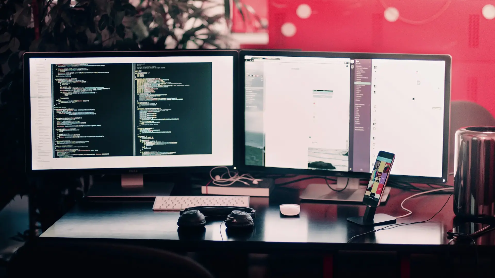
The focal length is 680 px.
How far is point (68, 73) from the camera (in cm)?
195.7
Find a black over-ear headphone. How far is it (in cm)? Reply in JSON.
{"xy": [229, 212], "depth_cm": 181.9}
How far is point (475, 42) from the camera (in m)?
2.458
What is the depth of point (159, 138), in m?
1.998
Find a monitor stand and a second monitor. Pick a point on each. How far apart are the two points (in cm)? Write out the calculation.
Monitor stand: at (341, 196), depth ≈ 196.6 cm
Second monitor: at (345, 113), depth ≈ 192.3 cm
Difference across the image ≈ 24.1 cm
Depth difference = 196.6 − 192.3 = 4.3 cm
Total distance = √(difference across the image² + depth difference²) = √(24.1² + 4.3²) = 24.5 cm
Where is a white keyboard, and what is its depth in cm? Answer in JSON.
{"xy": [197, 202], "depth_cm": 189.4}
